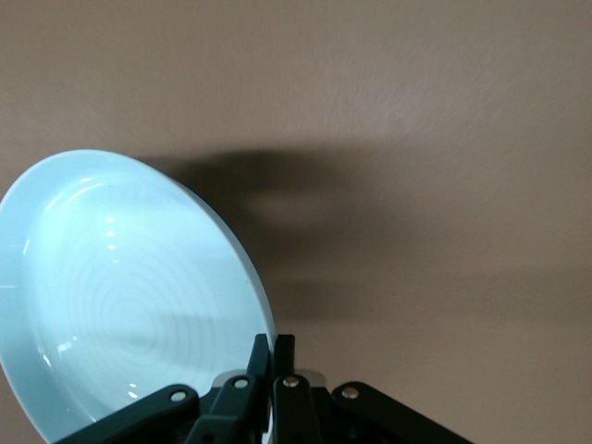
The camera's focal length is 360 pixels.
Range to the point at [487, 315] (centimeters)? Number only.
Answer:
22.8
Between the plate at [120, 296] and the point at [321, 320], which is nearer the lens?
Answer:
plate at [120, 296]
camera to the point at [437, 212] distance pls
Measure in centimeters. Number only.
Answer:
21.7
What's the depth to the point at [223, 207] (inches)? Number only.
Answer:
9.2
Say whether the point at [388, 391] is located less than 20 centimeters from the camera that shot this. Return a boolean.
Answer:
False
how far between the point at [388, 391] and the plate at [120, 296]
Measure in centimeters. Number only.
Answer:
18.7
